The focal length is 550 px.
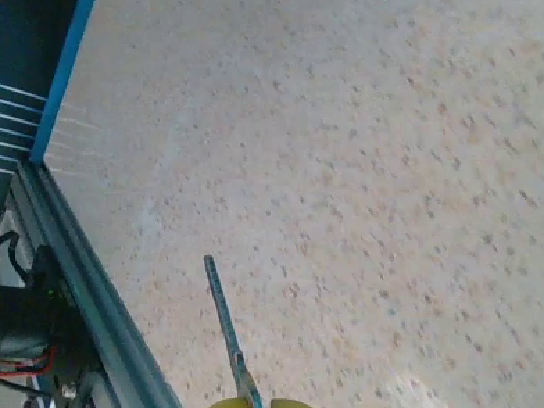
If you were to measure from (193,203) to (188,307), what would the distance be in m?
0.067

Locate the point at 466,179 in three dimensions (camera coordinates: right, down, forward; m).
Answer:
(0.073, -0.009, 0.206)

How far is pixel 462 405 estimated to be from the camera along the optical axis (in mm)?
188

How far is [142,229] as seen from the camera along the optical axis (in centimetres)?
40.4

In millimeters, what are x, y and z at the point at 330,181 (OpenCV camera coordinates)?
(28, -11, 261)

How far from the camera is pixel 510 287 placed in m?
0.185

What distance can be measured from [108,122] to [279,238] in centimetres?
28.1

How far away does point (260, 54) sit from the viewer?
0.328 meters

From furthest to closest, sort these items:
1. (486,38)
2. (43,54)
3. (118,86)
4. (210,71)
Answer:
(43,54)
(118,86)
(210,71)
(486,38)

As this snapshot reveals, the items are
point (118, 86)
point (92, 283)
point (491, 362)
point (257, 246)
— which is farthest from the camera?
point (118, 86)

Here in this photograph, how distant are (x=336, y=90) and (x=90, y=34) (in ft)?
1.359

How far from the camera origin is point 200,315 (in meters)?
0.323

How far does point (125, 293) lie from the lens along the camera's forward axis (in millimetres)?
406

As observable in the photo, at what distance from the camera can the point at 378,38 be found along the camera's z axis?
25.6cm

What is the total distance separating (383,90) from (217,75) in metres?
0.149

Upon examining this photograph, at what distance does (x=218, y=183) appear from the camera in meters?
0.336

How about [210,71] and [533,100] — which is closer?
[533,100]

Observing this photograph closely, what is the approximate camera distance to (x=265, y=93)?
31.6cm

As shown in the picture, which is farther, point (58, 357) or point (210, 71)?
point (58, 357)

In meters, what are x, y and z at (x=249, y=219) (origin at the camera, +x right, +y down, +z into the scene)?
(-0.013, 0.009, 0.305)

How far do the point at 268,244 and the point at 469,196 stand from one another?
11.6cm

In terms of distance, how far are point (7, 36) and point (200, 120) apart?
43.5cm

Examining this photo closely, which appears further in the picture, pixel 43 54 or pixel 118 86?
pixel 43 54
